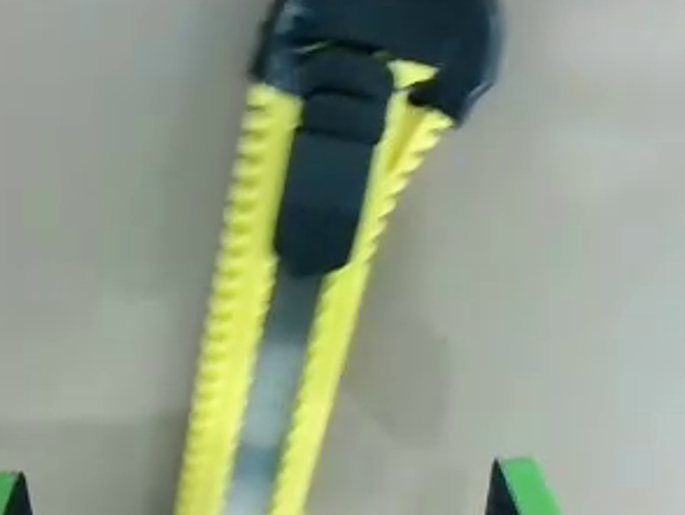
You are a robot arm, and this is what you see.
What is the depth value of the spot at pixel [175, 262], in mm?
153 mm.
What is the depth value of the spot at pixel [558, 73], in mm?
151 mm.
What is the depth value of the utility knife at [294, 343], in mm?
147 mm.
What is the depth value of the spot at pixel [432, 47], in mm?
127 mm.
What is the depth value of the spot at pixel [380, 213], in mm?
139 mm.
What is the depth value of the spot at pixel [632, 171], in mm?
161 mm.
